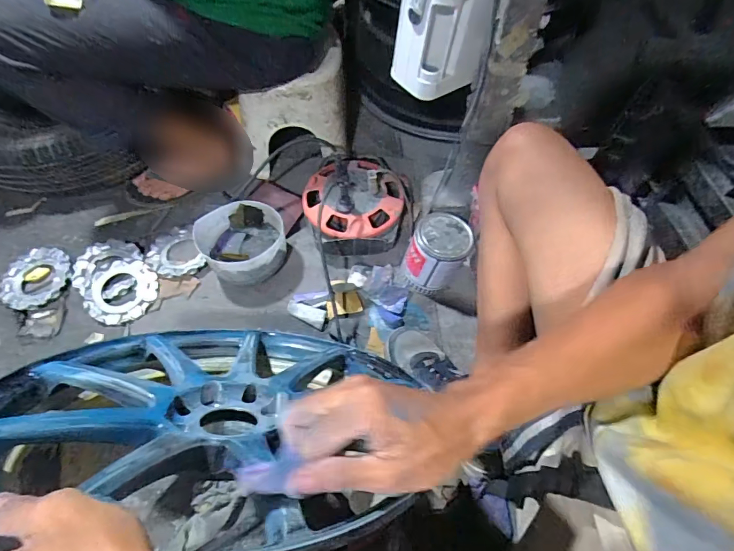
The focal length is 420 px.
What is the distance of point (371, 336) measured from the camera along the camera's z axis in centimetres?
76.9

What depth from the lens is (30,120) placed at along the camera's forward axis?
757 millimetres

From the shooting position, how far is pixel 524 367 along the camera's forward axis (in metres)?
0.32

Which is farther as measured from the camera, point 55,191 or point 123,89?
point 55,191

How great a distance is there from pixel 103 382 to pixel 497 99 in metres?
0.66

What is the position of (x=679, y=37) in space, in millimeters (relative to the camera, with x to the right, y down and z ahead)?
(752, -575, 1044)

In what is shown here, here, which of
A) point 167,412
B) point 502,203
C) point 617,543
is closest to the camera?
point 617,543

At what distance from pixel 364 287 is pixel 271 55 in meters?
0.43

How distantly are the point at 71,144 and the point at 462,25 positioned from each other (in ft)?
2.39

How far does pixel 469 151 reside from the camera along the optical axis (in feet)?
2.42

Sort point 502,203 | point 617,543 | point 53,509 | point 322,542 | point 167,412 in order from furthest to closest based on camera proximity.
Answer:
1. point 502,203
2. point 167,412
3. point 617,543
4. point 322,542
5. point 53,509

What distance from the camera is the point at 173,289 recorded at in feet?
2.59

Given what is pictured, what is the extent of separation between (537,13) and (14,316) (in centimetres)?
100.0

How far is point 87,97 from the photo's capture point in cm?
65.4

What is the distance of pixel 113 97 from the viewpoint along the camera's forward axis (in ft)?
2.19

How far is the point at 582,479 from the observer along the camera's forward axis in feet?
1.17

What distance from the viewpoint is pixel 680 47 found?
3.466 ft

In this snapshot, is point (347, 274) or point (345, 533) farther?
point (347, 274)

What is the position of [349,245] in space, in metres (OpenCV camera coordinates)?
(-0.036, -0.058, 0.816)

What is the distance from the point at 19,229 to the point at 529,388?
1.02 metres

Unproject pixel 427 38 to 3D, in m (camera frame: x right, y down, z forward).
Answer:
(0.084, -0.334, 0.590)

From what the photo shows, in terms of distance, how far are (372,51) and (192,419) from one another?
2.741ft

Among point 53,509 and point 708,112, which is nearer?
point 53,509
